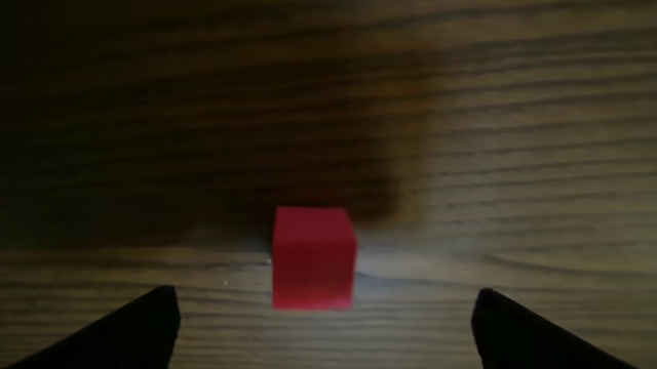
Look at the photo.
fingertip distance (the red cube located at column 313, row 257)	1.5 centimeters
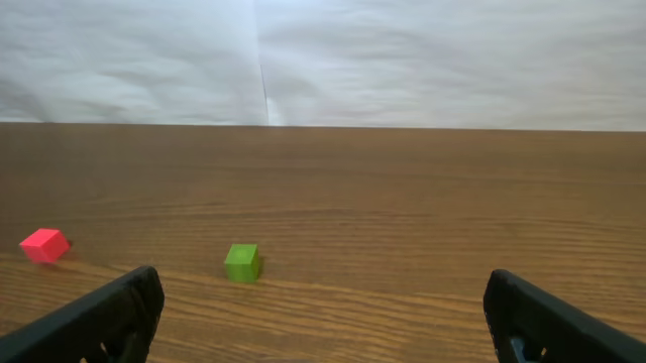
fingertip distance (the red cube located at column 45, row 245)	40.0 centimeters
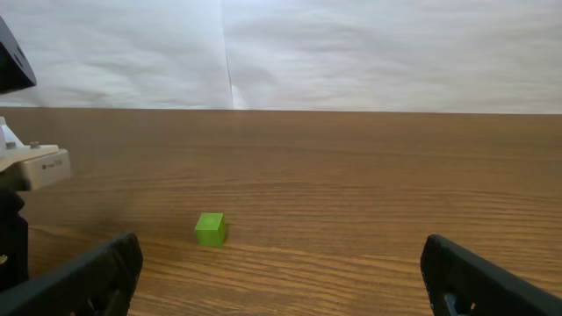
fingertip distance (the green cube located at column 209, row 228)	23.9 centimeters
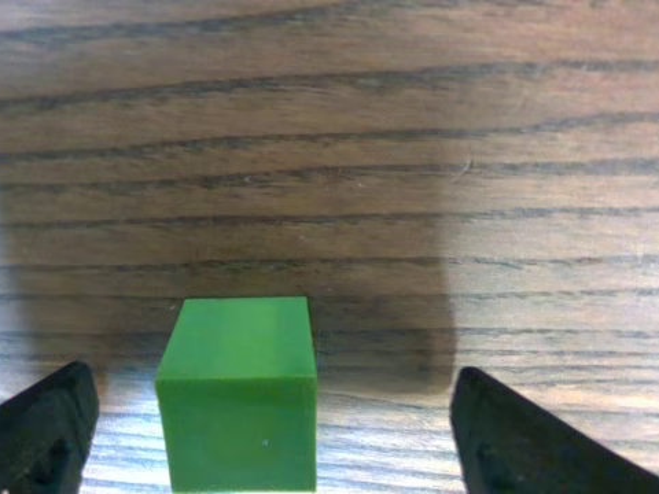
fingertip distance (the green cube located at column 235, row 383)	3.1 centimeters
